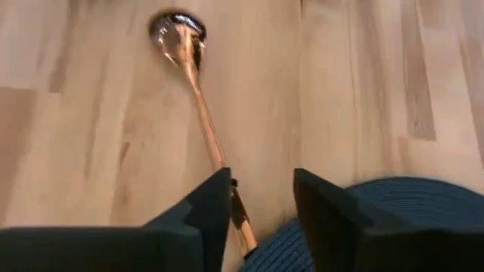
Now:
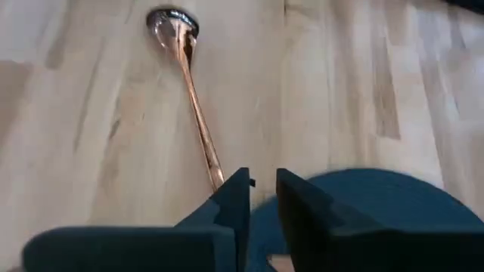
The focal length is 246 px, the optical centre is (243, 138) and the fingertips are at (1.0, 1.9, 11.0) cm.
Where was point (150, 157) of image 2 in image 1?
[163, 179]
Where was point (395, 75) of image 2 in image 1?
[428, 64]
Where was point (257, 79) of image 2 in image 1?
[271, 82]
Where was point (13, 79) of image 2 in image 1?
[14, 108]
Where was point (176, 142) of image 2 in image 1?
[188, 161]
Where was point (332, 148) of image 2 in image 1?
[358, 156]
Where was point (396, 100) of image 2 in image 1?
[431, 95]
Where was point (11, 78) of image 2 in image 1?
[13, 107]
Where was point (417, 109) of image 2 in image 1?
[455, 103]
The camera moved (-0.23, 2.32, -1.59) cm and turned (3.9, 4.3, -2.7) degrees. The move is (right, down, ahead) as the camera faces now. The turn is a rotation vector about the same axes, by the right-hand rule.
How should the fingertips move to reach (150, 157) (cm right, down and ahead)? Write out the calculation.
Same point in image 1: (163, 179)
Lens distortion: small
Without the rotation = (163, 179) rotated by (-3.9, -4.3, 2.7) degrees = (138, 193)
Disparity in y = 193 - 157 = 36 px
Pixels from centre = 193 - 138 = 55 px
Depth = (focal length * move down - pixels from centre * move ahead) / disparity = (246 * 2.32 - 55 * (-1.59)) / 36 = (570.72 - (-87.45)) / 36 = 658.17 / 36 = 18.3 cm
Right of the camera = (x - centre x) * depth / focal length = (150 - 243) * 18.3 / 246 = -6.9 cm
Down from the camera = (y - centre y) * depth / focal length = (157 - 138) * 18.3 / 246 = 1.4 cm
From the fingertips = (right, down, depth) - fingertips = (-6.9, 1.4, 18.3) - (1.0, 1.9, 11.0) = (-7.9, -0.5, 7.3) cm
Is that point where the fingertips would close? no
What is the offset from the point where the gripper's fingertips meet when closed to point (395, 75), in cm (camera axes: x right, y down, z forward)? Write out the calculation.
Same point in image 1: (428, 64)
Lens distortion: small
Without the rotation = (428, 64) rotated by (-3.9, -4.3, 2.7) degrees = (401, 93)
Disparity in y = 93 - 75 = 18 px
Pixels from centre = 93 - 138 = -45 px
Depth = (focal length * move down - pixels from centre * move ahead) / disparity = (246 * 2.32 - (-45) * (-1.59)) / 18 = (570.72 - 71.55) / 18 = 499.17 / 18 = 27.7 cm
Right of the camera = (x - centre x) * depth / focal length = (395 - 243) * 27.7 / 246 = 17.1 cm
Down from the camera = (y - centre y) * depth / focal length = (75 - 138) * 27.7 / 246 = -7.1 cm
From the fingertips = (right, down, depth) - fingertips = (17.1, -7.1, 27.7) - (1.0, 1.9, 11.0) = (16.1, -9.0, 16.7) cm
Is that point where the fingertips would close? no
